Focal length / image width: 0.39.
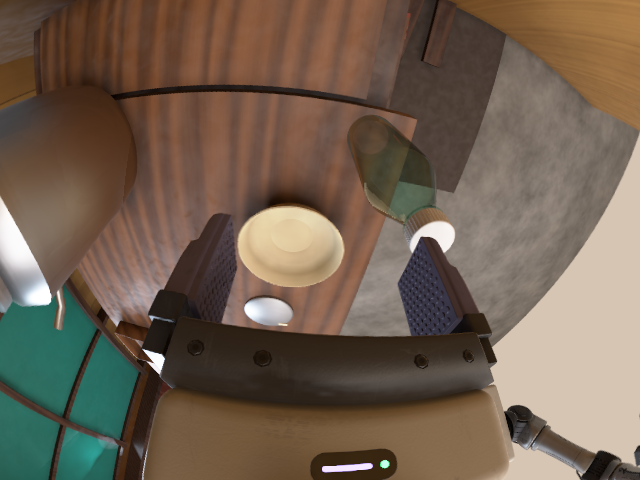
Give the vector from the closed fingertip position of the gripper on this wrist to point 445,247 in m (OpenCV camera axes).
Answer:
(0.086, -0.002, 0.032)

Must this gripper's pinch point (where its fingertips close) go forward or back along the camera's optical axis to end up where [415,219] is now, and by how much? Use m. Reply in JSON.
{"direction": "forward", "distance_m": 0.030}

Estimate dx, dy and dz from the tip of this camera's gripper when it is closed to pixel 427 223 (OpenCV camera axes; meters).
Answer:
(0.066, -0.018, 0.020)

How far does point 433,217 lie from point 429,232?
0.033ft

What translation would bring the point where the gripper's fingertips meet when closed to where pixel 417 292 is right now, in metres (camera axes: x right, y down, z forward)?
(0.047, 0.020, -0.011)

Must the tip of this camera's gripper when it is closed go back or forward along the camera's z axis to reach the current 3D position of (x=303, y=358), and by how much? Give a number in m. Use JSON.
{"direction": "back", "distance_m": 0.072}

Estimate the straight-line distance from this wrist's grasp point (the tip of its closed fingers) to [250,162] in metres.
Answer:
0.291

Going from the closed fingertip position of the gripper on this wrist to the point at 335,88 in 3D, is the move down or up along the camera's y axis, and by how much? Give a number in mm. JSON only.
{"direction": "up", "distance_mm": 218}

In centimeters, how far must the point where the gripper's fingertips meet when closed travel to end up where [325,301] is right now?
47.6

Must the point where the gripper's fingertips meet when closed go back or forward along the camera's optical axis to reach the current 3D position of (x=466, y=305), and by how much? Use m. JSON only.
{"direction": "back", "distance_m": 0.043}

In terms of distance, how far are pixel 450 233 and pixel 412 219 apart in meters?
0.028

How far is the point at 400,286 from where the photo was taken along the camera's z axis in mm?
142

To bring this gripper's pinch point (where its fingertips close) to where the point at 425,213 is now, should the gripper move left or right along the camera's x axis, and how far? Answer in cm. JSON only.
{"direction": "right", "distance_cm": 6.8}

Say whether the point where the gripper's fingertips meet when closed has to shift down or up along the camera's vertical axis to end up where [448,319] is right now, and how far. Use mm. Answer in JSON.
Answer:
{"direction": "down", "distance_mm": 25}

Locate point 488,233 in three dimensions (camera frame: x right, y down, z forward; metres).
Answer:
(1.224, -0.047, 1.553)

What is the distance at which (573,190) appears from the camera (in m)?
1.274

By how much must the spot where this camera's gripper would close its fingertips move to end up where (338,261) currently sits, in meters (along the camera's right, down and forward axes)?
(0.030, 0.030, 0.305)

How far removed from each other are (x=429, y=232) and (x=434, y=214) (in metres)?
0.013

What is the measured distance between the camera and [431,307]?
0.339ft

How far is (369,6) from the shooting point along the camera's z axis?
22.9 cm
